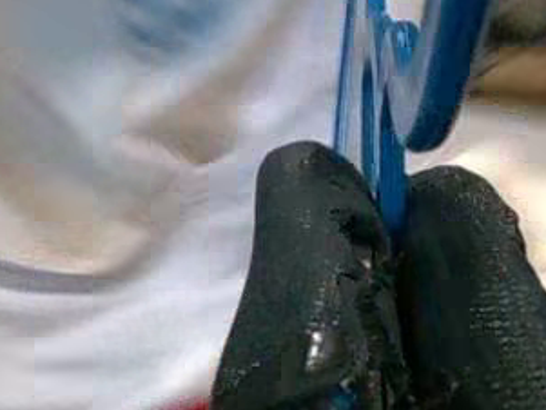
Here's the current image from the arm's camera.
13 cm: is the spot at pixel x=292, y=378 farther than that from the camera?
no

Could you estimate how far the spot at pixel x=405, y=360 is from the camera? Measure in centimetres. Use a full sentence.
The spot at pixel x=405, y=360 has a depth from the camera of 6.6 cm.

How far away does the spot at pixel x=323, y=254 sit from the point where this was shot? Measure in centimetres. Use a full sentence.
The spot at pixel x=323, y=254 sits 6.9 cm from the camera.

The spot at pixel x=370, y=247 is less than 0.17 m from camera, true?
yes

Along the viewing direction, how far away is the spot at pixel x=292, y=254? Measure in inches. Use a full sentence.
Looking through the camera, the spot at pixel x=292, y=254 is about 2.8 in away.

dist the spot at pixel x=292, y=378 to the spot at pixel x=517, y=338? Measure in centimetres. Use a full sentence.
A string stretched from the spot at pixel x=292, y=378 to the spot at pixel x=517, y=338 would measure 2.0 cm.

